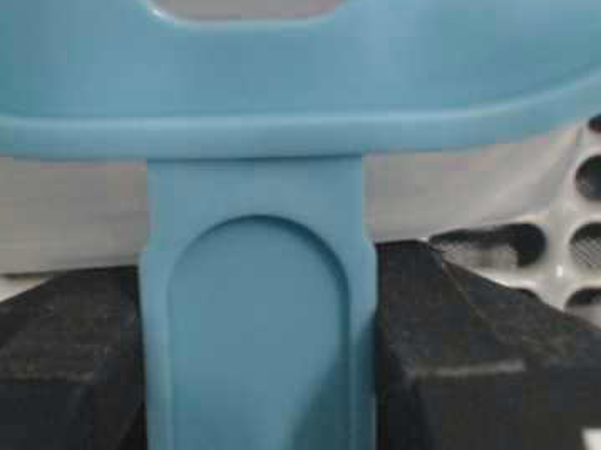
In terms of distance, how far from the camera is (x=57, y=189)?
126mm

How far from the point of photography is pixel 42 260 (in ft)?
0.418

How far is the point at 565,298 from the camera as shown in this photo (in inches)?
8.23

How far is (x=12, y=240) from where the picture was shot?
0.417ft
